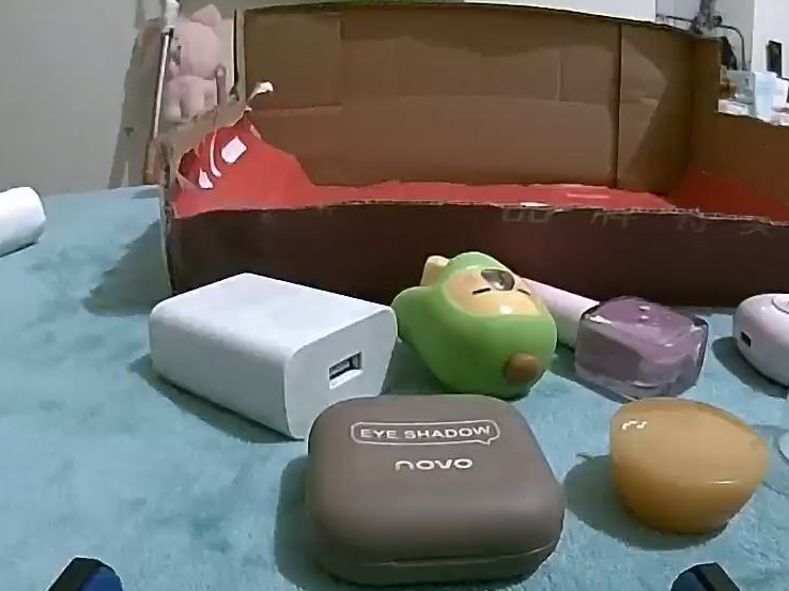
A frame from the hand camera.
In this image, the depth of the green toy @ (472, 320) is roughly 17.1 centimeters.
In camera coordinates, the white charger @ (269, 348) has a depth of 15.5 centimeters.
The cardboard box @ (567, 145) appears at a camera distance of 46.7 centimeters.
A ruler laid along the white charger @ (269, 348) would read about 6.9 centimeters.
